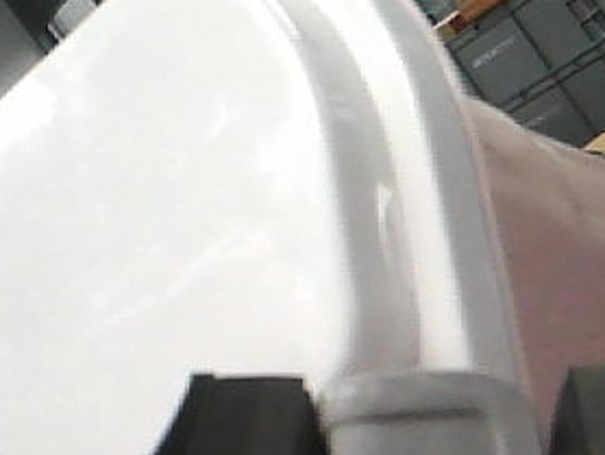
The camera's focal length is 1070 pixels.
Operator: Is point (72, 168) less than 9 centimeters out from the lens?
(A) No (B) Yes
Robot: A
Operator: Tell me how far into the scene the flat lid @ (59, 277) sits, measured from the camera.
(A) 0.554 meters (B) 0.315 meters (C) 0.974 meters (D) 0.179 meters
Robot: D
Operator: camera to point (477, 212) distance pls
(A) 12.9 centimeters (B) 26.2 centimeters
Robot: A
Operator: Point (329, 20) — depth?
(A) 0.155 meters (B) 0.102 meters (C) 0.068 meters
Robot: A
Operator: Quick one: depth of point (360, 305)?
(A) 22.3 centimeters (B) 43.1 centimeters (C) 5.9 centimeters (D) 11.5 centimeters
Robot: D
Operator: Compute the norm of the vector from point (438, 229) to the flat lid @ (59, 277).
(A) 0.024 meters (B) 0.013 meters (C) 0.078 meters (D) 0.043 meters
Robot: C
